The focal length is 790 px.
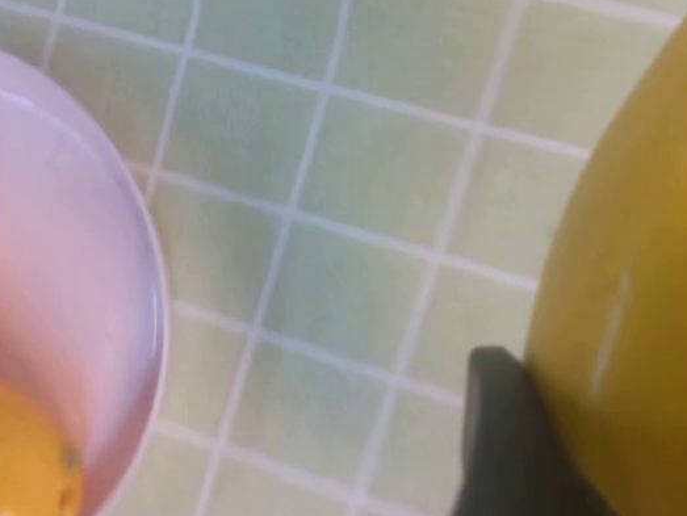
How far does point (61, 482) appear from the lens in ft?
0.84

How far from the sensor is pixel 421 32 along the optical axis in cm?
25.6

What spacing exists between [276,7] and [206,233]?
0.261 ft

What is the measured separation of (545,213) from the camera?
246 mm

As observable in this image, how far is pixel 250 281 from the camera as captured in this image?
0.27m

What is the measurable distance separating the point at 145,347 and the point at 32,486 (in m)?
0.06

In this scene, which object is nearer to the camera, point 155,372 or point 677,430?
point 677,430

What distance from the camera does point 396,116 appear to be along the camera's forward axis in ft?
0.85

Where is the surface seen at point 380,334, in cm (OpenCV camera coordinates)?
(1.2, 2.5, 25.8)

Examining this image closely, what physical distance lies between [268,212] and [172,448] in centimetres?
8.8

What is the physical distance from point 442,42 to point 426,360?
0.10 m

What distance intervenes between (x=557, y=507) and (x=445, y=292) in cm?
18.0

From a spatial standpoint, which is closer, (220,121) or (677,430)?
(677,430)

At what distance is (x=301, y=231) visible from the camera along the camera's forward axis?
26.6cm

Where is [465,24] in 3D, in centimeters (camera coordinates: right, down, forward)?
(3.9, -7.4, 25.3)

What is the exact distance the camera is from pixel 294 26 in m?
0.27

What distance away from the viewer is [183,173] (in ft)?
0.91

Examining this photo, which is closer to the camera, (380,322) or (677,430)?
(677,430)

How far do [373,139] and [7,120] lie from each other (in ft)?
0.43

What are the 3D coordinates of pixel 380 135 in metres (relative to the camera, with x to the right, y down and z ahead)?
(0.012, -0.040, 0.260)

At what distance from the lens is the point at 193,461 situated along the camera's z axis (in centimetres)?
27.3
